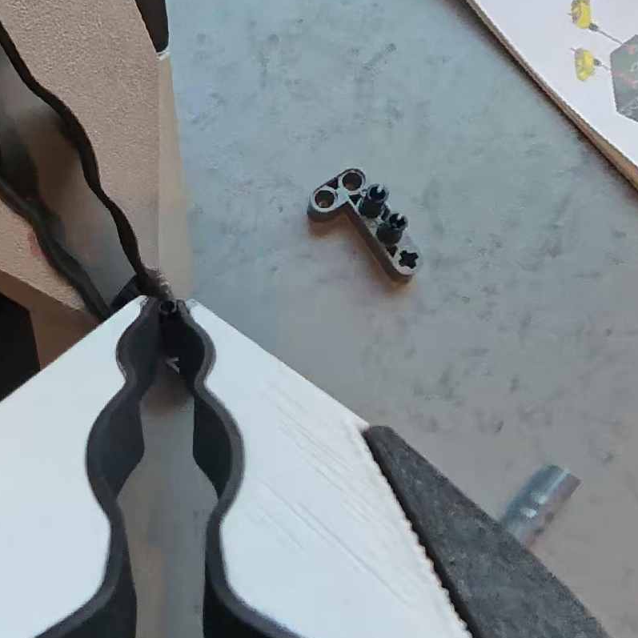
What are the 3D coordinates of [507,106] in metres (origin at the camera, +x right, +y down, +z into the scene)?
(0.044, -0.053, 0.187)

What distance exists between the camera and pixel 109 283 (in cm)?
16.5

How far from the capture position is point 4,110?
173 mm

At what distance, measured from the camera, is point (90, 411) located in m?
0.093

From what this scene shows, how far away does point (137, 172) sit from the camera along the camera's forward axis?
13.2 cm

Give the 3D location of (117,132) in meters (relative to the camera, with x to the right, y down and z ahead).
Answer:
(-0.042, -0.037, 0.128)

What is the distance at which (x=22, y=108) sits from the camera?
173 mm

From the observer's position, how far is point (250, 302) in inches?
6.64

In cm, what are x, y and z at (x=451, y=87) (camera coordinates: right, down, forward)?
(3.0, -5.9, 18.7)

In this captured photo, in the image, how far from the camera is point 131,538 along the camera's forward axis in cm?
15.2

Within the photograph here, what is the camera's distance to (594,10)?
0.192 m

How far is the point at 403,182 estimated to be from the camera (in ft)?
0.589
